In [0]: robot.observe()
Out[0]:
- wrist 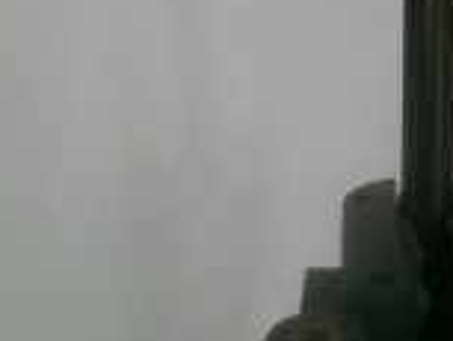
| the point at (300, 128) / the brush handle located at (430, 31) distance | 9cm |
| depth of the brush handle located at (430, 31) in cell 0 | 9cm |
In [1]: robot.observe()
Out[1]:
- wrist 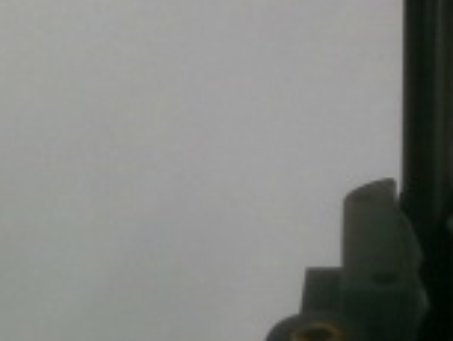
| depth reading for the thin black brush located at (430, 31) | 9cm |
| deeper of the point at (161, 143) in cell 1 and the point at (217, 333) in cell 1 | The point at (161, 143) in cell 1 |
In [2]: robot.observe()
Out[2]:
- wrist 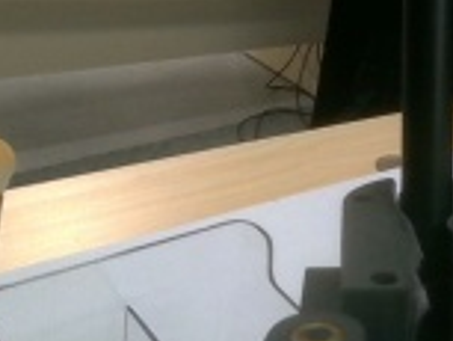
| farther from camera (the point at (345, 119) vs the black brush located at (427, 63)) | The point at (345, 119) |
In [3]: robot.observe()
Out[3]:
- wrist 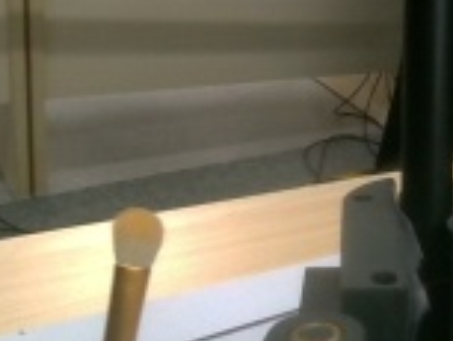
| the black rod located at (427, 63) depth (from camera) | 9cm |
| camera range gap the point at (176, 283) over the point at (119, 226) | 23cm |
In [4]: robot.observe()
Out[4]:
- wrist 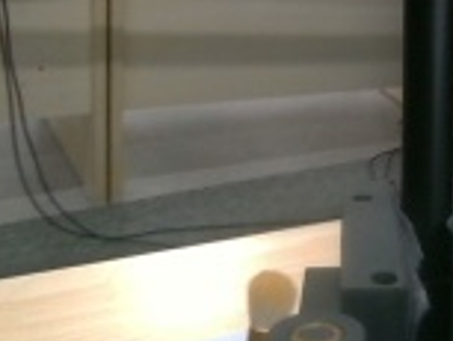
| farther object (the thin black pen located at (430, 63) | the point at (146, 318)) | The point at (146, 318) |
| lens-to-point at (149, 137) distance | 178cm |
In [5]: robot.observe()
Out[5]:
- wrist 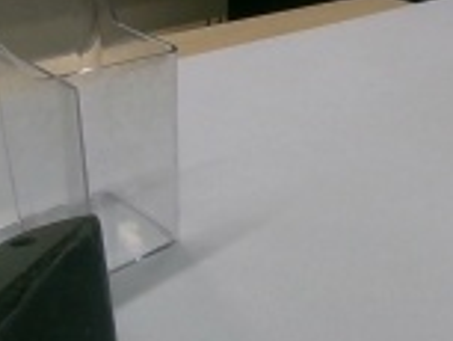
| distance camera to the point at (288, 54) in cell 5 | 51cm |
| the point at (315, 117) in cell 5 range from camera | 41cm |
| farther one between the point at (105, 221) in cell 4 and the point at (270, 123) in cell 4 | The point at (270, 123) in cell 4 |
